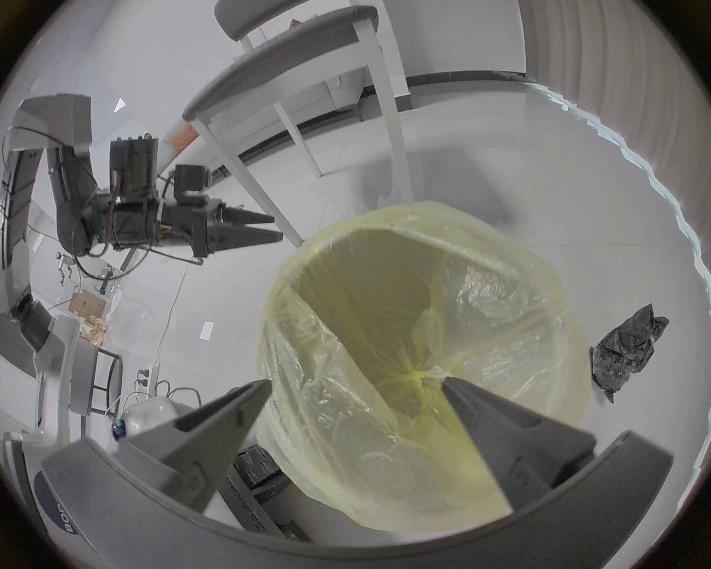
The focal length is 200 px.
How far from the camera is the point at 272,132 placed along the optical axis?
3.341 ft

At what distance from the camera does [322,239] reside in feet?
0.618

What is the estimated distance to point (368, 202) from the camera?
0.568 m

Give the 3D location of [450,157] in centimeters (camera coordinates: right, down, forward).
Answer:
(32.3, -43.0, 55.6)

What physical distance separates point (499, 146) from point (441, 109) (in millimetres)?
523

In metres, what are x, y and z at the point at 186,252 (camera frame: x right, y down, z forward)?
(-0.962, -0.179, 0.903)

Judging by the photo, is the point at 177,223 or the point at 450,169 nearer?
the point at 177,223

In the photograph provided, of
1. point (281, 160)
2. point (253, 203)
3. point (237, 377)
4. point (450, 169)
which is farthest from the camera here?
point (281, 160)

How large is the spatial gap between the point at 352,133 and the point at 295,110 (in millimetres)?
392

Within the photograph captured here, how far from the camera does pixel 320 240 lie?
0.189m

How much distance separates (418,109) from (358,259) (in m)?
1.216

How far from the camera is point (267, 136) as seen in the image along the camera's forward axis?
1.045m

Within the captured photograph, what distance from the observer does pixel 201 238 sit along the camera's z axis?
0.161m

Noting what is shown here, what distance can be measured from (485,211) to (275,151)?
4.721 ft

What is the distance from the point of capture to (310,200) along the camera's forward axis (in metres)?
0.682

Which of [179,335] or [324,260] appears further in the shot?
[179,335]

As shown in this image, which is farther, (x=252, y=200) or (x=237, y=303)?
(x=252, y=200)

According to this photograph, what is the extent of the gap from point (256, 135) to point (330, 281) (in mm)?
1433

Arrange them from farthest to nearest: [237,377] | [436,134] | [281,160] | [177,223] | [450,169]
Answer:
[281,160]
[436,134]
[450,169]
[237,377]
[177,223]

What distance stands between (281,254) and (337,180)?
1.165ft

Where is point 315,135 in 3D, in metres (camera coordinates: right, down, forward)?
(-0.258, -0.976, 1.088)

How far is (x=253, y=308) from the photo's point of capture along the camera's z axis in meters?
0.516

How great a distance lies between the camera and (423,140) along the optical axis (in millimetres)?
656
